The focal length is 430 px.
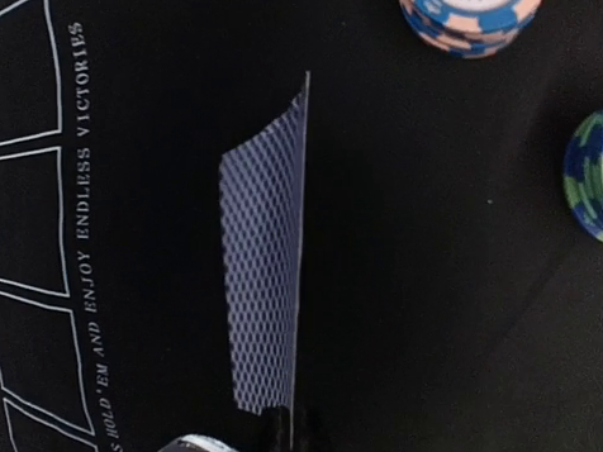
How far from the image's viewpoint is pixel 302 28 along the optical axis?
129mm

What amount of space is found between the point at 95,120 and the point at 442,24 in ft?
0.460

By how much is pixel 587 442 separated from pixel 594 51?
0.121 meters

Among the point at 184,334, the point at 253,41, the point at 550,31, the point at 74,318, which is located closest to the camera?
the point at 550,31

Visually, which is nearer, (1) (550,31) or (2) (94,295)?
(1) (550,31)

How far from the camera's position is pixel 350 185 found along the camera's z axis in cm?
12.9

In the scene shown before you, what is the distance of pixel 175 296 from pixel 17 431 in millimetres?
190

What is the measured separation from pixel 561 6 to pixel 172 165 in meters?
0.140

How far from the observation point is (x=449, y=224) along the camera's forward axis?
120mm

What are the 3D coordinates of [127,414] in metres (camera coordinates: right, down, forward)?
(-0.079, 0.088, 0.175)

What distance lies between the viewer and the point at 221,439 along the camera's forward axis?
15.7 cm

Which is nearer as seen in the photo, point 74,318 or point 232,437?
point 232,437

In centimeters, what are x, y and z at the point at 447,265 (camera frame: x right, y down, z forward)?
(4.3, 1.2, 12.1)

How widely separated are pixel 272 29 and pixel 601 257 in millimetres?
124

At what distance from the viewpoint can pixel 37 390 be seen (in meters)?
0.204

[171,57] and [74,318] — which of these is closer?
[171,57]

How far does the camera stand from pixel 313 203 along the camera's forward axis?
0.439 feet

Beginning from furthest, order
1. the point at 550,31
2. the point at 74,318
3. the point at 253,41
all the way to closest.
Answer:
the point at 74,318, the point at 253,41, the point at 550,31

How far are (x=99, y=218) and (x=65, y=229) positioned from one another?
0.025m

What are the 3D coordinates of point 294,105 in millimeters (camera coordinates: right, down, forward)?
(-2, -37, 131)

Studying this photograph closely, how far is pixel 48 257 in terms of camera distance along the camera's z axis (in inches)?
7.29

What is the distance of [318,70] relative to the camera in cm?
12.9

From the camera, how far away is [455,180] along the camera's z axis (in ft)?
0.386
